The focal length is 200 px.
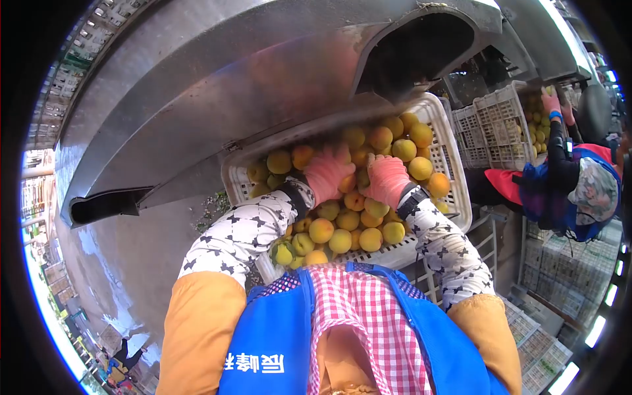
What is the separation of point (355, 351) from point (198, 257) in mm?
207

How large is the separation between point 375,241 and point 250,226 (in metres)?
0.316

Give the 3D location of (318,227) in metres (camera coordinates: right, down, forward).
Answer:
(-0.027, 0.062, 0.473)

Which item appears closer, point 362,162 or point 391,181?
point 391,181

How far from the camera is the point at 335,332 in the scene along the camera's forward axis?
0.163 m

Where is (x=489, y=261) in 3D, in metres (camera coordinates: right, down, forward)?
(1.491, 0.567, 1.397)

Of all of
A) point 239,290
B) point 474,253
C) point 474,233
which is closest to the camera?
point 239,290

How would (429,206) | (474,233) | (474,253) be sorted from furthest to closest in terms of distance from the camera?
(474,233), (429,206), (474,253)

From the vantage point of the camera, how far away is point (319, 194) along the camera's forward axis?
390 millimetres

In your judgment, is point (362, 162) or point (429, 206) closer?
point (429, 206)

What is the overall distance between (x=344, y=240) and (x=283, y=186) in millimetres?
213

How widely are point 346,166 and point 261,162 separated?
211mm

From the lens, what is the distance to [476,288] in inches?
8.62

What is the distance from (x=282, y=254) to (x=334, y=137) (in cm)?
31.2

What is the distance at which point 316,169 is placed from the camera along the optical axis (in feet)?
1.326

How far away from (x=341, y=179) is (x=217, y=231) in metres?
0.280

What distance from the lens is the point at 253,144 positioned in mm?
379

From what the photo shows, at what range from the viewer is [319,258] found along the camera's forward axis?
48.2 centimetres

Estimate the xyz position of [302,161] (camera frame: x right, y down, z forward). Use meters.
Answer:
(-0.060, -0.086, 0.437)

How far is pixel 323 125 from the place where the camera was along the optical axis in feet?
1.315

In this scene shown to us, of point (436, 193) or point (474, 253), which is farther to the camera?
point (436, 193)

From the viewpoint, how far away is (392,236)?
1.601 ft

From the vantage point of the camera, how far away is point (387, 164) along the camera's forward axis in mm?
406
